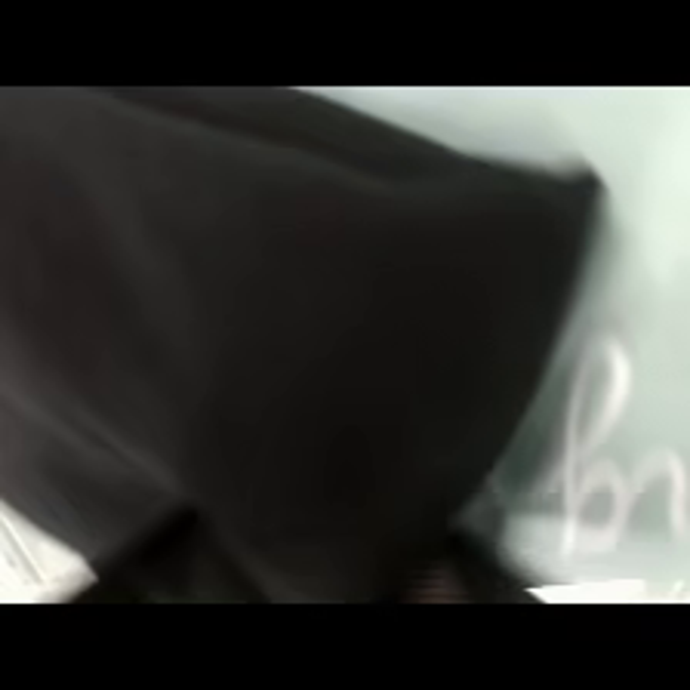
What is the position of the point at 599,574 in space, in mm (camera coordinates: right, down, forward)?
(62, 40, 146)

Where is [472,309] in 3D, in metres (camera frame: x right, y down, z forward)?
(0.034, -0.014, 0.138)

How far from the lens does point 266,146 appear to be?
157 mm

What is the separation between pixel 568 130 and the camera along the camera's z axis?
0.112 meters

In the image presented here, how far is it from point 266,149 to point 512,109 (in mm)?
59

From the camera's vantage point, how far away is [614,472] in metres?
0.132

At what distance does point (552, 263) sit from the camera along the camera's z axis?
0.124 metres

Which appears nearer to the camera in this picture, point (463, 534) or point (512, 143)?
point (512, 143)

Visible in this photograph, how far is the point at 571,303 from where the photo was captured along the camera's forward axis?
12.4cm

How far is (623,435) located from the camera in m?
0.128

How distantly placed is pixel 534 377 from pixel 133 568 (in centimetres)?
8.9

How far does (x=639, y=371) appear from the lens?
0.122 metres

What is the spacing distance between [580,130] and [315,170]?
0.057 m

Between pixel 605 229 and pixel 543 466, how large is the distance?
5.0cm

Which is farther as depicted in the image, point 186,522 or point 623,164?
point 186,522

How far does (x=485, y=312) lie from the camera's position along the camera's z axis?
0.137 m

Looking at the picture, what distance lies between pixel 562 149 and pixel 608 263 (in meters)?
0.020

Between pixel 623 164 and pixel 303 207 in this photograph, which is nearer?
pixel 623 164

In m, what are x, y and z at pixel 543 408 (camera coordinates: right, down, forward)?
(0.048, 0.005, 0.138)

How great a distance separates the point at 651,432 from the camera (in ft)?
0.409
